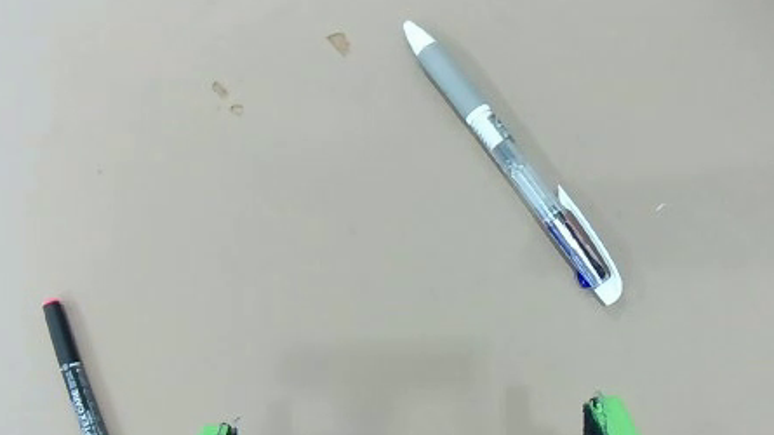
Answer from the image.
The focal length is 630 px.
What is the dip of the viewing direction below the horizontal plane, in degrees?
77

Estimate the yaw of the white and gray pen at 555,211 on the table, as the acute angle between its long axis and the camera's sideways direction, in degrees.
56

